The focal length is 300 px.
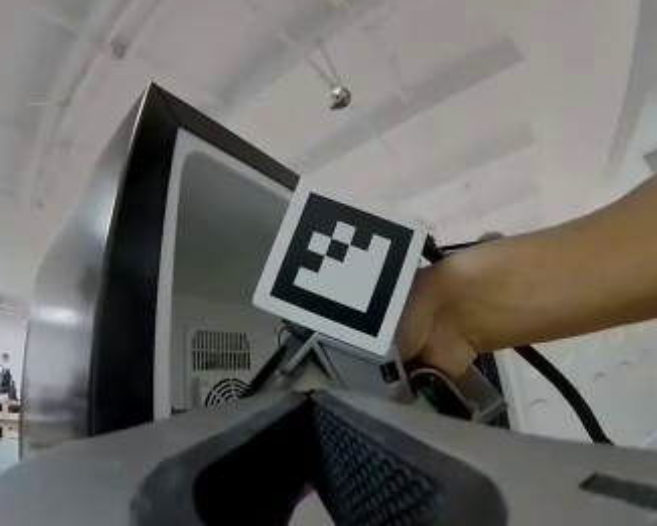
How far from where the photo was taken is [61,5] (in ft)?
4.435

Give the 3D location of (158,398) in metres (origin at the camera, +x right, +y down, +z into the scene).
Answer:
(-0.060, 0.049, 0.095)

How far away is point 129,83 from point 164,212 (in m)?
3.237

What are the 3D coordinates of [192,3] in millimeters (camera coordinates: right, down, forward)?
(-1050, -2037, 1752)

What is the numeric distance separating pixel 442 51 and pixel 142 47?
9.255ft

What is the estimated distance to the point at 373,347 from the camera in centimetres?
12.9

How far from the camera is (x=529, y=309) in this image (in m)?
0.151

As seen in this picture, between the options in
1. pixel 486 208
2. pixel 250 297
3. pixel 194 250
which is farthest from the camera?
pixel 486 208

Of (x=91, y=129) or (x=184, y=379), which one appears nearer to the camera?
(x=184, y=379)

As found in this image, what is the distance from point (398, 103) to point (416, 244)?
11.425 ft

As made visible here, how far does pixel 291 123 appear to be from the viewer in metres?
3.111

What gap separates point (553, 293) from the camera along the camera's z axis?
0.149m

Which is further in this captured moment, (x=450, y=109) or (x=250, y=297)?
(x=450, y=109)

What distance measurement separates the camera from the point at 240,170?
0.573 ft

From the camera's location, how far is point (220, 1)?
1.802 metres

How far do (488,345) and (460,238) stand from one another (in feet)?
17.556

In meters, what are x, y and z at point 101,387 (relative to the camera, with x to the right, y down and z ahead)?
(-0.072, 0.042, 0.081)

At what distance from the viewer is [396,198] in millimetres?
4510

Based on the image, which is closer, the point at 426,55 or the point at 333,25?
the point at 333,25

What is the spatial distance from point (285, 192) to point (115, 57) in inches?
119.60

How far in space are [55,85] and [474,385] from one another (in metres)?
3.642

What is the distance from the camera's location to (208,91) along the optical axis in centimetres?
258.8

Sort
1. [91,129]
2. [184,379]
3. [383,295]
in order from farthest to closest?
1. [91,129]
2. [184,379]
3. [383,295]
